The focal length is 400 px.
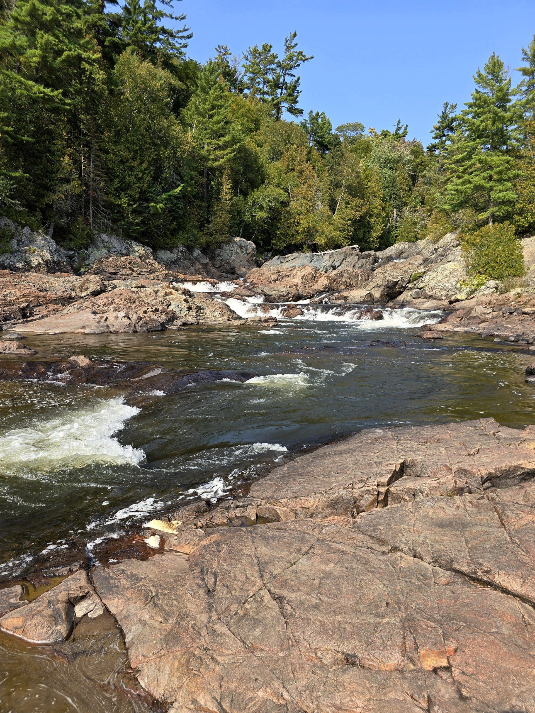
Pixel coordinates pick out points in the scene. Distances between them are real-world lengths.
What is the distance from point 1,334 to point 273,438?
15.5m

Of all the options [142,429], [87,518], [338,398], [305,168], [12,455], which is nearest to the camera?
[87,518]

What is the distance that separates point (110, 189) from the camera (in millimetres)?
32938

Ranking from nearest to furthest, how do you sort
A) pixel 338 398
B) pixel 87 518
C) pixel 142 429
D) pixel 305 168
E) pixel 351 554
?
pixel 351 554
pixel 87 518
pixel 142 429
pixel 338 398
pixel 305 168

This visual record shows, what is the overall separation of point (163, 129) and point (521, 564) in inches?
1640

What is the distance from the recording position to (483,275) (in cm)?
2772

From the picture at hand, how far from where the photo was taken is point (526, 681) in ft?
7.82

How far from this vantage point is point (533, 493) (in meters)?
4.45

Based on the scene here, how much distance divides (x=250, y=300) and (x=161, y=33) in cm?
3869

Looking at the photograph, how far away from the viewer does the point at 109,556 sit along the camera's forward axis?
4.18 metres

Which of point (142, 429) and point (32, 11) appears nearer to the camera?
point (142, 429)

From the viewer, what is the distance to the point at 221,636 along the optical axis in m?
2.91

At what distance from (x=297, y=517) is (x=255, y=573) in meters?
1.27

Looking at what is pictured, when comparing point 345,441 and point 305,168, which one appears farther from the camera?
point 305,168

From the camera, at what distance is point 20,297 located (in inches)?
816

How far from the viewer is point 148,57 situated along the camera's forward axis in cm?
4388

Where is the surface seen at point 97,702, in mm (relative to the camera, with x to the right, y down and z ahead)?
(-1122, 2293, 2650)

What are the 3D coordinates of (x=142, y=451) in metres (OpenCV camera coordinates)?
(-2.21, 1.67, 7.07)

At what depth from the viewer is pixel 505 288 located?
84.8 feet

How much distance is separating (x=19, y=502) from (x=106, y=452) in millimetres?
1673

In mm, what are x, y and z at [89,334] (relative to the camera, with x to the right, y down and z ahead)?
(-8380, -1045, 18891)

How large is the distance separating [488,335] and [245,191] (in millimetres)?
37254
